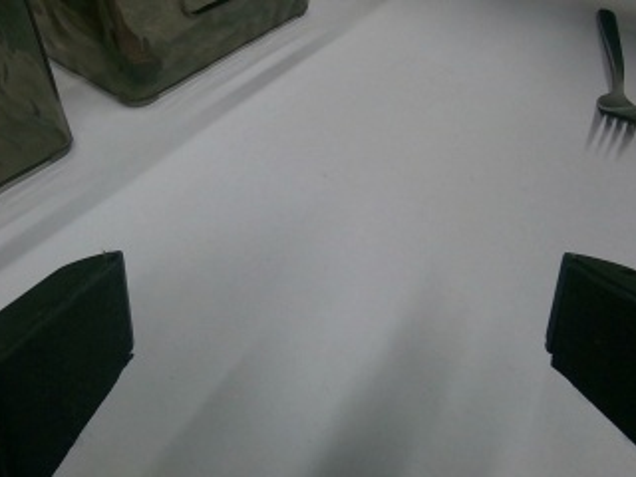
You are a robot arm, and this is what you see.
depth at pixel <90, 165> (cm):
17.6
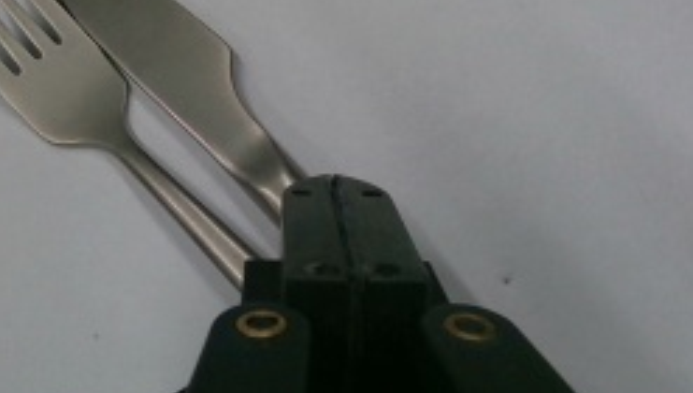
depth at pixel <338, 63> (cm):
13.5
